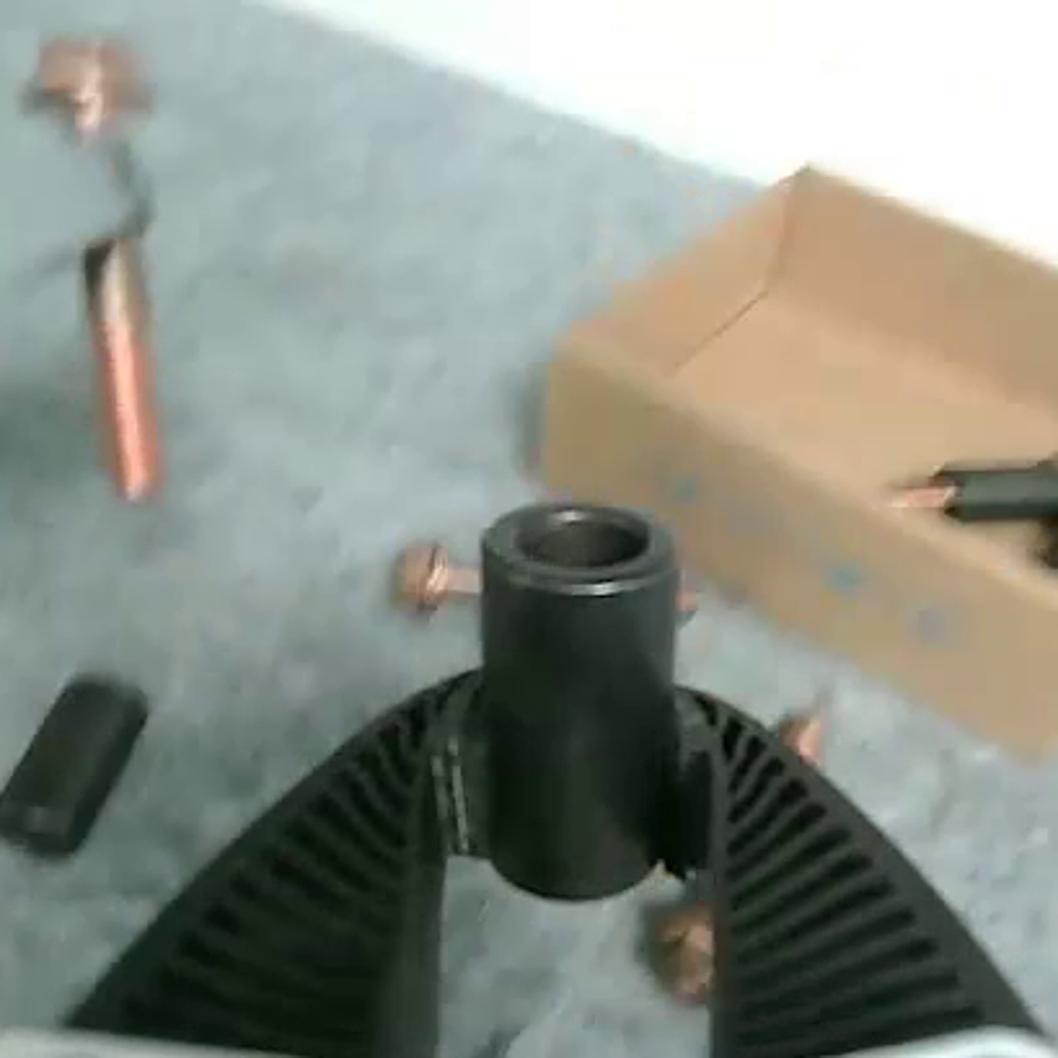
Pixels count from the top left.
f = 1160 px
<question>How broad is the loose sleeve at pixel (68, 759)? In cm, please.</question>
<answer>1.8 cm</answer>
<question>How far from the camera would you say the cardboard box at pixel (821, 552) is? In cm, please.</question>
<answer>27.6 cm</answer>
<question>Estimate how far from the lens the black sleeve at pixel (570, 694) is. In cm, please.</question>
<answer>10.7 cm</answer>
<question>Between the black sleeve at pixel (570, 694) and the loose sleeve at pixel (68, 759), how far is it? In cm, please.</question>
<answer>16.5 cm</answer>
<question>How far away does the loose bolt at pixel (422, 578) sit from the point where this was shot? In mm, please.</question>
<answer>279 mm</answer>
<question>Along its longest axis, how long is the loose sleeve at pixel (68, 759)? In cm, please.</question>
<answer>3.7 cm</answer>
